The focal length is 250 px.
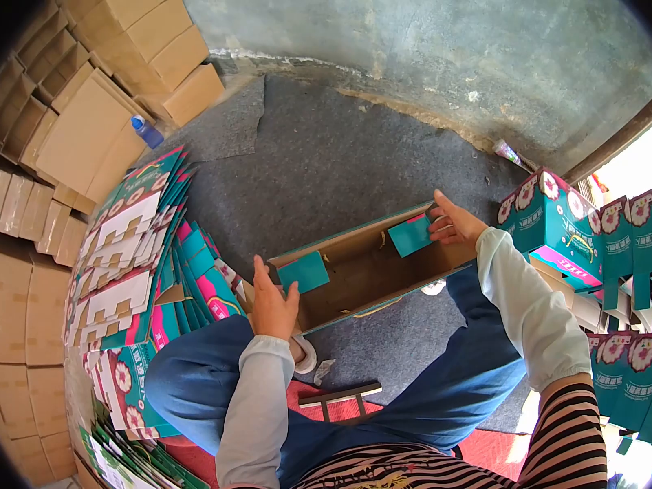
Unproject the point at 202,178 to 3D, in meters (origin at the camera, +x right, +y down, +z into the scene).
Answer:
(-0.455, -0.247, 0.826)

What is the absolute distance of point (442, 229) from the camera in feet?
1.529

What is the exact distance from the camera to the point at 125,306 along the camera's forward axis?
1.454ft

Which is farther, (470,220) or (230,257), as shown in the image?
(230,257)

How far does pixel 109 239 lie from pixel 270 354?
0.656 meters

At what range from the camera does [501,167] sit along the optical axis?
756mm

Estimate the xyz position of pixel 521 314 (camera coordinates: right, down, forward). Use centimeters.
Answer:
(26.7, 9.2, 25.5)

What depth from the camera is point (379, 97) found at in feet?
2.835

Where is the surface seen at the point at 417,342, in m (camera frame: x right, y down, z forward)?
(0.267, 0.286, 0.661)

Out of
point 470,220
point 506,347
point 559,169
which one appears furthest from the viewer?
point 559,169

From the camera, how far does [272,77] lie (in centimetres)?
90.6

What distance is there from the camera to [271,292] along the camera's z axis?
1.235 feet

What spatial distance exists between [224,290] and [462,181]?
86.1 centimetres

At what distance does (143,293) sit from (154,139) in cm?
76.5

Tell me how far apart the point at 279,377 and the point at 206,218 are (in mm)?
648

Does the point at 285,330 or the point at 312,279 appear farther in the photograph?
the point at 312,279

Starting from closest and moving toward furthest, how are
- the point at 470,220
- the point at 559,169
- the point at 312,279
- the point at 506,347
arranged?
the point at 506,347
the point at 470,220
the point at 312,279
the point at 559,169

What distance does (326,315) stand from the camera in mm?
684

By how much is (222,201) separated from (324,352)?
0.594 meters

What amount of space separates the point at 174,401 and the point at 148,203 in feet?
1.846

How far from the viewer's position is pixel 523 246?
53.2 centimetres

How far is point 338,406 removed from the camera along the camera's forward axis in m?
0.620

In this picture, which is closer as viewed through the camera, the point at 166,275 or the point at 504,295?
the point at 504,295
